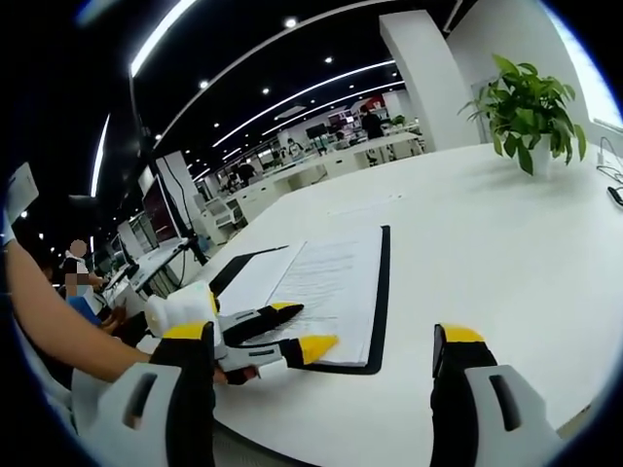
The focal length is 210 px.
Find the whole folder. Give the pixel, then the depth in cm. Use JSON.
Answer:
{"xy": [382, 291], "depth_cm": 27.2}

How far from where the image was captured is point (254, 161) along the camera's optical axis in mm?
5660

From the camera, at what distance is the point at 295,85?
4.051 m

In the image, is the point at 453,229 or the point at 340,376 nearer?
the point at 340,376

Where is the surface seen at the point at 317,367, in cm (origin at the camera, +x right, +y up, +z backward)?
(-0.2, -14.9, -20.4)

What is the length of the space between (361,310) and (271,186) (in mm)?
2704

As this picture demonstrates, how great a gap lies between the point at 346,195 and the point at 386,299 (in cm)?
56.2

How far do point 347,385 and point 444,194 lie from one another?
1.618 ft

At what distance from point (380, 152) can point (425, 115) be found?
2411mm

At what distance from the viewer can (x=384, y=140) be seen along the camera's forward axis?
8.333 feet

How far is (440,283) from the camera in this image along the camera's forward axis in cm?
23.8

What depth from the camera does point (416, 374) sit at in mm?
152

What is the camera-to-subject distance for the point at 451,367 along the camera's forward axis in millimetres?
83

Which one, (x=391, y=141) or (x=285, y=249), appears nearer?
(x=285, y=249)

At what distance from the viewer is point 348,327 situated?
0.229 metres

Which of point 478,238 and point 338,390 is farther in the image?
point 478,238

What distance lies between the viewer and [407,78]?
2.009 m

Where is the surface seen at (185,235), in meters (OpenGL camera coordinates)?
(-0.503, 0.009, -0.655)

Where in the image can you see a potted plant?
[530, 107]
